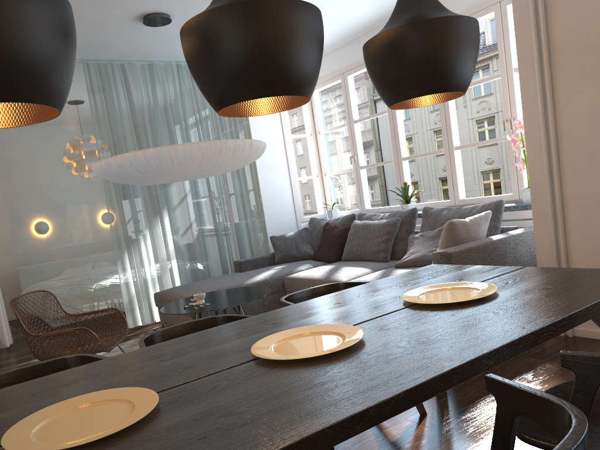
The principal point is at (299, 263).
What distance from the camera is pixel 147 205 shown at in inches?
215

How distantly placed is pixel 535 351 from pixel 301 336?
204 cm

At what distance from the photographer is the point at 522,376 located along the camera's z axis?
2811 millimetres

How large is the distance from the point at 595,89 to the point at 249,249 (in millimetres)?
4020

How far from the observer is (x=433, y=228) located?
4.43 m

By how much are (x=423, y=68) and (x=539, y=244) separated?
2.11 meters

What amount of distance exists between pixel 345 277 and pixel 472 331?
2.88m

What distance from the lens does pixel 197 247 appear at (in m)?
5.78

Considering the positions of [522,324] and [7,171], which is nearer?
[522,324]

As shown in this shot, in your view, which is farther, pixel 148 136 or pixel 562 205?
pixel 148 136

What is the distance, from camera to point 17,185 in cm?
479

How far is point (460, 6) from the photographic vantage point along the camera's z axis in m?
4.60

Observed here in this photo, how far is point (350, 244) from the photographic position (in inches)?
202

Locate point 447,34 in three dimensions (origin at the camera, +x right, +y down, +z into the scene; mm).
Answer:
(478, -745, 1681)

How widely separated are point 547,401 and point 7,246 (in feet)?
16.1

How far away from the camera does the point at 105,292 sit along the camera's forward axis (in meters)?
5.24

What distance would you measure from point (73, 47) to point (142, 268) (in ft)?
14.7

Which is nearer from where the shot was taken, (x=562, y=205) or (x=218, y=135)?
(x=562, y=205)

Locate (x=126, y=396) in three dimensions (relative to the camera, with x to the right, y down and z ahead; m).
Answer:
(-0.46, 0.35, 1.37)

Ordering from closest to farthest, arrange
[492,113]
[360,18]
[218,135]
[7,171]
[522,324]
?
[522,324], [7,171], [360,18], [218,135], [492,113]

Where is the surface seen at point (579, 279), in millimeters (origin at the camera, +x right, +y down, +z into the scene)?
(1041, 57, 1932)

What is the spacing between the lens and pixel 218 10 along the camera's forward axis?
1.31 meters

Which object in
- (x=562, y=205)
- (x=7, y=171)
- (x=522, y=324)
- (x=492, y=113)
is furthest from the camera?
(x=492, y=113)
